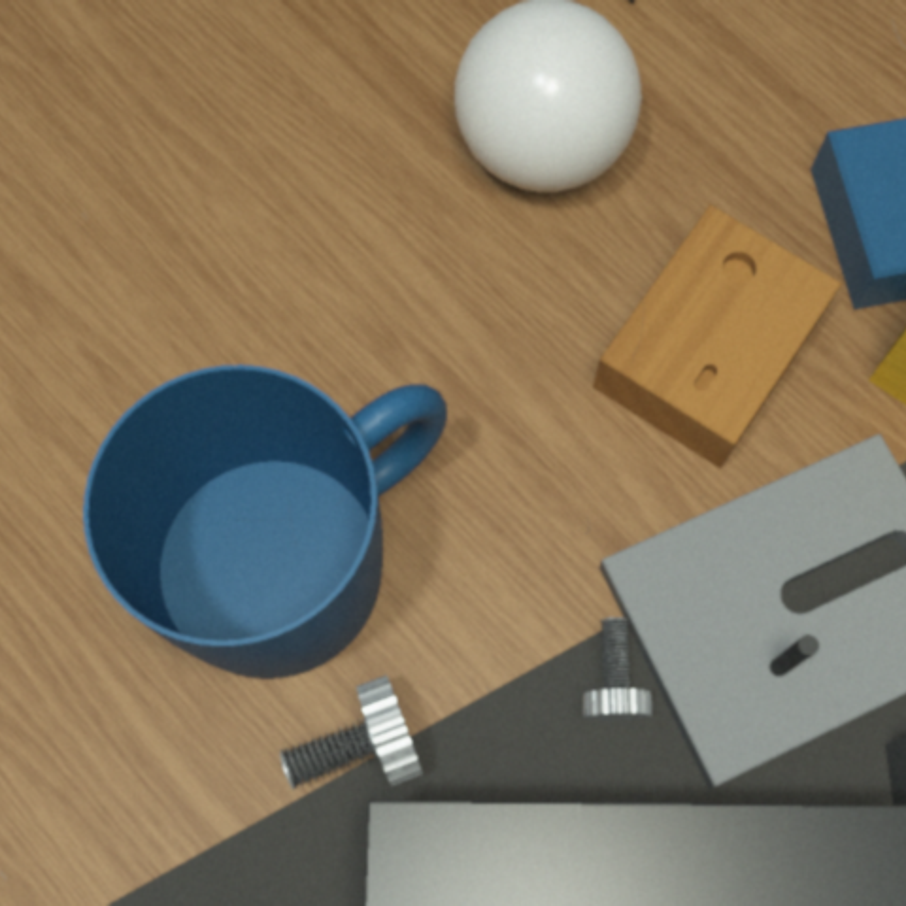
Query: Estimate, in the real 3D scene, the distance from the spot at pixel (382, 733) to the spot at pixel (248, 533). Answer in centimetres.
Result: 8 cm
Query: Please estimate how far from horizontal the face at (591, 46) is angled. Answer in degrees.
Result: 24 deg
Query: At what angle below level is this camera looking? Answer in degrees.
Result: 72 deg
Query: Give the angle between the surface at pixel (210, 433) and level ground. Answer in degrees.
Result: 87 deg
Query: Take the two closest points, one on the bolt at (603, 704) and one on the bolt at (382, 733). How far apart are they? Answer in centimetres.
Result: 5 cm
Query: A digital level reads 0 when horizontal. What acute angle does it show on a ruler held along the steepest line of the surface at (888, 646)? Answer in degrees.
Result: 0 deg
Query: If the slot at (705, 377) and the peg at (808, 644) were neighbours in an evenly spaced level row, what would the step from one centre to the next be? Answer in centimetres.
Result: 8 cm
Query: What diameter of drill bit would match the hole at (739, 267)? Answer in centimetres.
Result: 1 cm
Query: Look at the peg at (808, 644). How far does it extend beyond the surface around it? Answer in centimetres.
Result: 4 cm
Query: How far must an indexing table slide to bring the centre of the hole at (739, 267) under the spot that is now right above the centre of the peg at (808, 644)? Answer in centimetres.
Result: 12 cm
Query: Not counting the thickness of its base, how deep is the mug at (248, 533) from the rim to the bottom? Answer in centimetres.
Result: 7 cm
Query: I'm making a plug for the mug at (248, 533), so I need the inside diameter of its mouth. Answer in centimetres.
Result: 7 cm
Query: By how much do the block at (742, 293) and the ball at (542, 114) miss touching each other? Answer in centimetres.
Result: 3 cm
